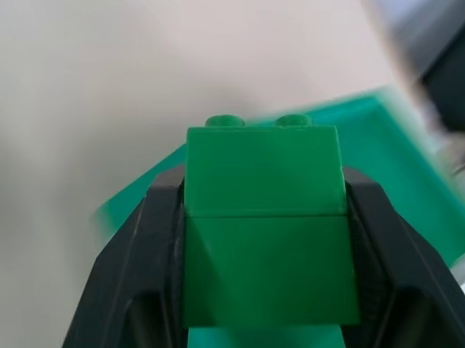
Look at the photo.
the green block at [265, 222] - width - 2 cm
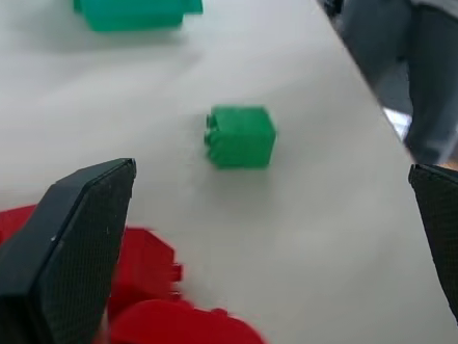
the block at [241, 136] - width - 5 cm
